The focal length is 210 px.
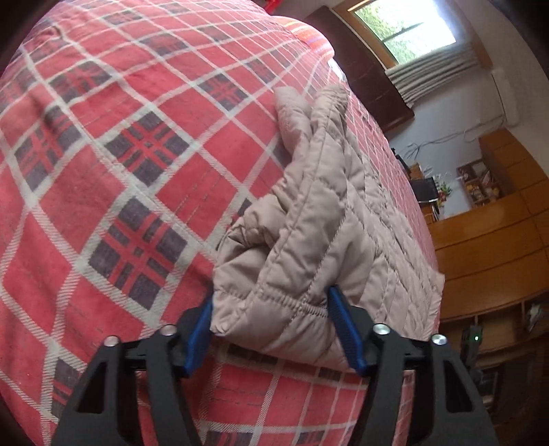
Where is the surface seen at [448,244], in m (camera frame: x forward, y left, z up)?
(1.592, -1.754, -0.101)

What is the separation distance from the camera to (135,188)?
0.10 metres

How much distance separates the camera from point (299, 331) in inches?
4.19

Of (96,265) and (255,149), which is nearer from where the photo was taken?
(96,265)

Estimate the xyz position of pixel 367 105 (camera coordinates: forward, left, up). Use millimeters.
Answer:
(2094, -1163, 1593)

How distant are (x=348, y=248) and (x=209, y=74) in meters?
0.20

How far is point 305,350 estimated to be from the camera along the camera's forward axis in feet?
0.38

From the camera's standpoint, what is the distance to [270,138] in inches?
7.37

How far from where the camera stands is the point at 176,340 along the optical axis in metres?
0.07

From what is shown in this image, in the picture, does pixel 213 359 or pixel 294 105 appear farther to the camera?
pixel 294 105

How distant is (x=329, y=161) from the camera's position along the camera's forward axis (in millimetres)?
124

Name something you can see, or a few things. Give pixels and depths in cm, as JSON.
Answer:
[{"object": "red plaid bedspread", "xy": [113, 144], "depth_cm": 9.2}]

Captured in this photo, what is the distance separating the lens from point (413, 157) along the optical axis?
242.8cm

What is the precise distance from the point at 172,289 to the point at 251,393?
0.287 feet

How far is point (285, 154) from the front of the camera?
195 millimetres

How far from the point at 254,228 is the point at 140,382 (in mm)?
110

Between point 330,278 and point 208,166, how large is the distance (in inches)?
4.18
